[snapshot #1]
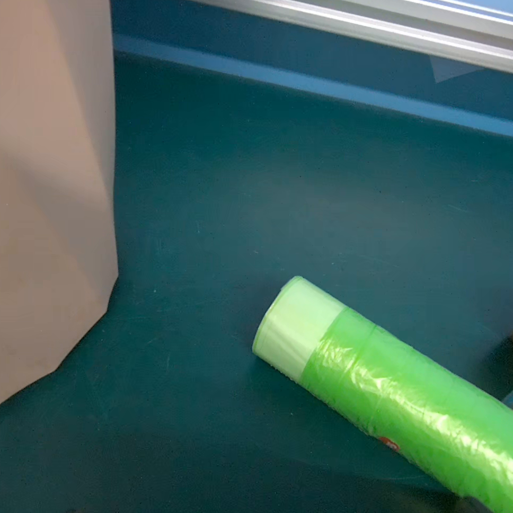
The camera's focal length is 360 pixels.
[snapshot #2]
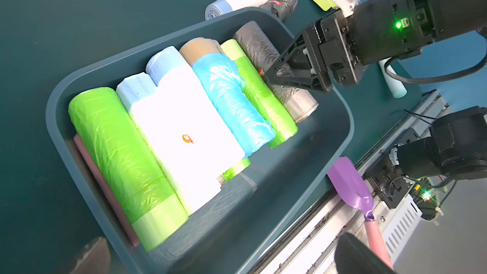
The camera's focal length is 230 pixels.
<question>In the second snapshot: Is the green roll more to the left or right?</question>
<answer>left</answer>
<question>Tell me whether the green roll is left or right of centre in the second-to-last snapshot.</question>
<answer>right</answer>
